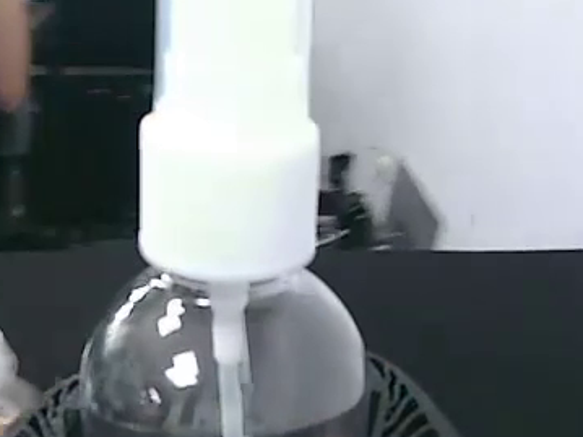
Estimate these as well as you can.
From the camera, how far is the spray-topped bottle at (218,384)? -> 3.9 inches.
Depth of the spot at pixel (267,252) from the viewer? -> Roughly 3.8 inches.
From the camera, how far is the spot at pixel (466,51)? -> 37.9 inches.
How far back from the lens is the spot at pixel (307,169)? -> I'd estimate 3.8 inches.
